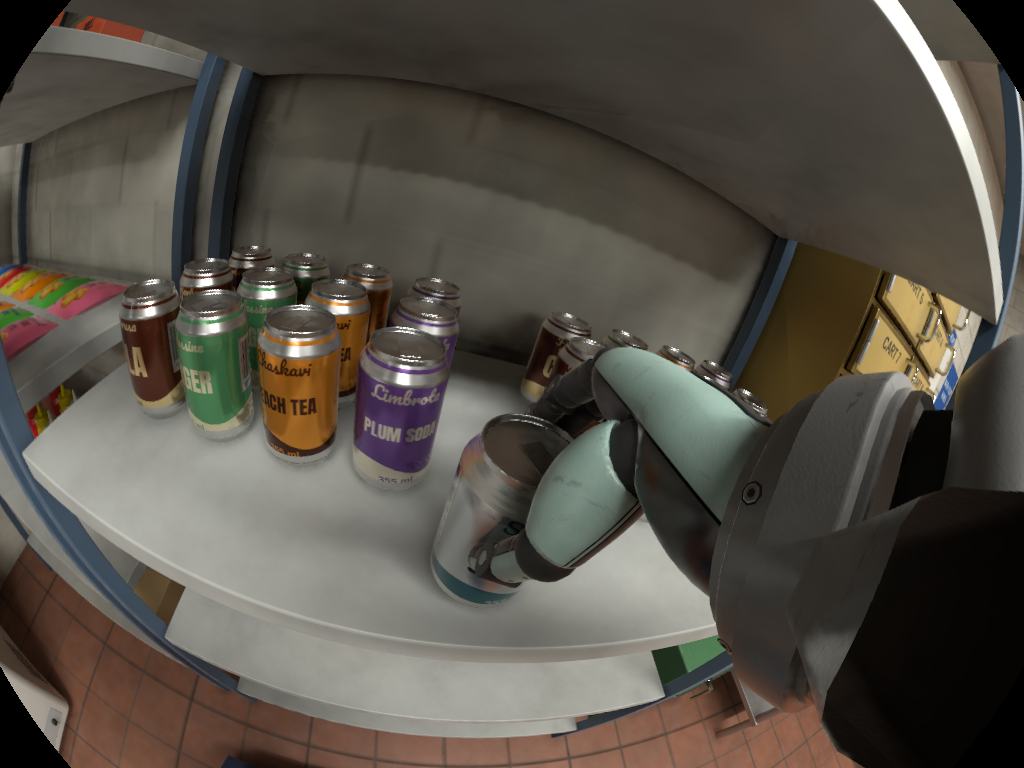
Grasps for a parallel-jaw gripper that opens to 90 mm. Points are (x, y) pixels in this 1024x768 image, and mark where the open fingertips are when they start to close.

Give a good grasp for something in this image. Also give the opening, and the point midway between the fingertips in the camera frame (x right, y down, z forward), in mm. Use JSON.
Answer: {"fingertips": [[344, 373], [459, 391]], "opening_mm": 85, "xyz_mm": [-79, -1, 243]}

